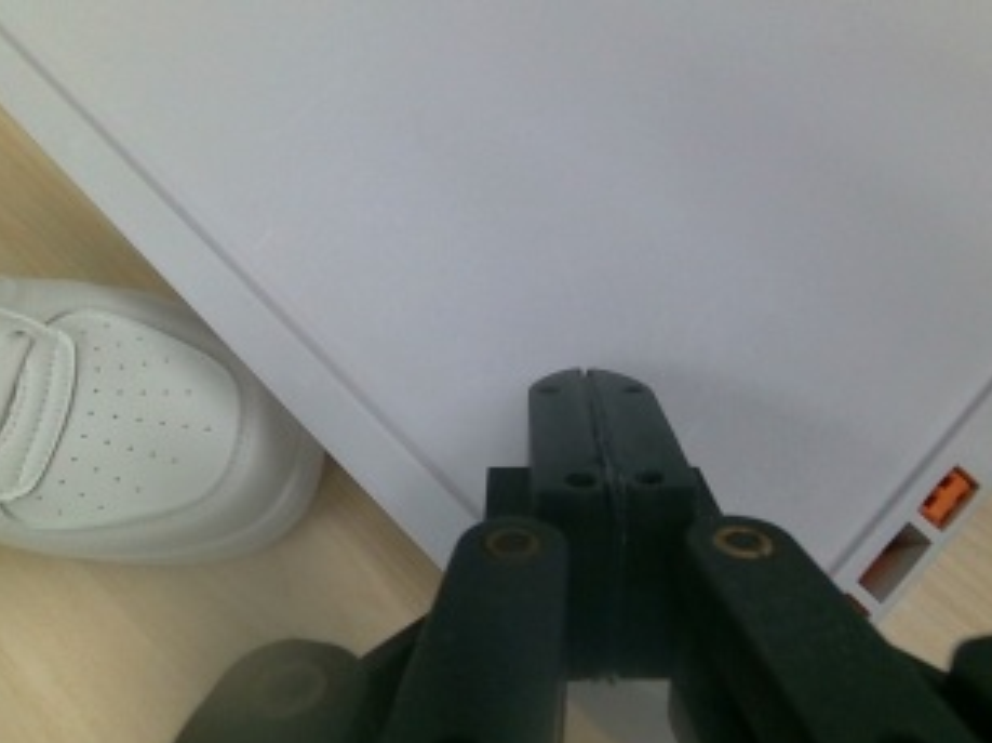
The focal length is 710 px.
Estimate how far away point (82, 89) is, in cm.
12.9
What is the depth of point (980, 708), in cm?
5.3
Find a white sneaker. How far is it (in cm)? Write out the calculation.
Pixel: (59, 429)
Opposite edges: (74, 552), (79, 283)
Size in pixels = √((79 - 74)² + (552 - 283)²) = 269 px
Physical size ≈ 9.1 cm
Distance = focal length × physical size / size in pixels = 710 × 9.1 / 269 = 24.0 cm
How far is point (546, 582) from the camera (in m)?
0.064
